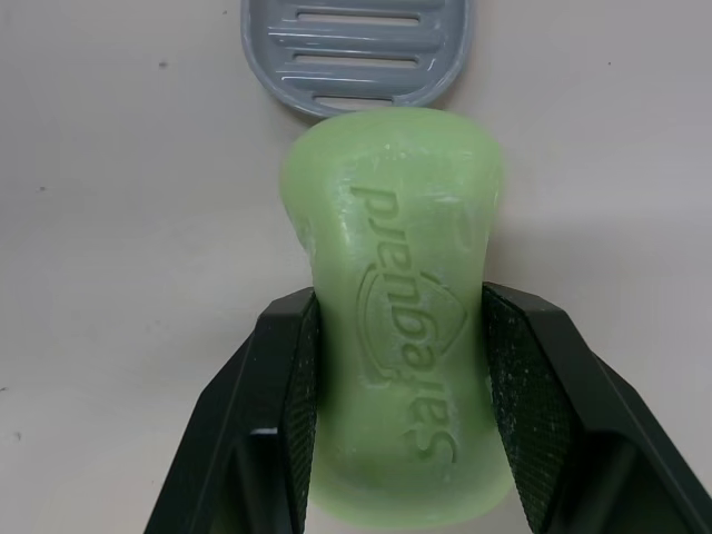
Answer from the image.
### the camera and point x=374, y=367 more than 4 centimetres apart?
Yes.

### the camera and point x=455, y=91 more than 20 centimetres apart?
No.

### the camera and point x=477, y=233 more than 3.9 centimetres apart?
Yes.

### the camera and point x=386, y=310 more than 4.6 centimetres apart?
Yes.

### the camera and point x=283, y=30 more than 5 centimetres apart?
Yes.

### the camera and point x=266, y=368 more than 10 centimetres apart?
No.

